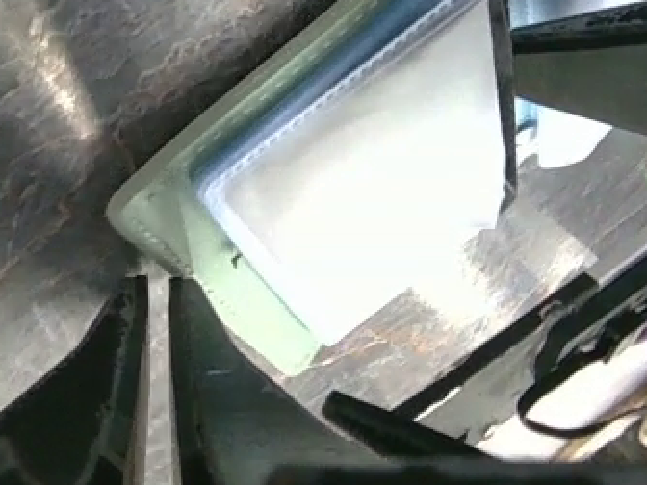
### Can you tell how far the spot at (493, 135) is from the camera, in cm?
The depth is 16.9 centimeters.

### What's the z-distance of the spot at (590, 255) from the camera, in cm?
Somewhere near 34.8 centimeters.

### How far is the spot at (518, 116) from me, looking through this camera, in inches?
Close to 7.1 inches.

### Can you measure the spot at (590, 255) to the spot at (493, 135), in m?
Straight line: 0.194 meters.

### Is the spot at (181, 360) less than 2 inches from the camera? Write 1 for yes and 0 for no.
0

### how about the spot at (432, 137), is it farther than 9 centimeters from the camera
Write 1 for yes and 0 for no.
1

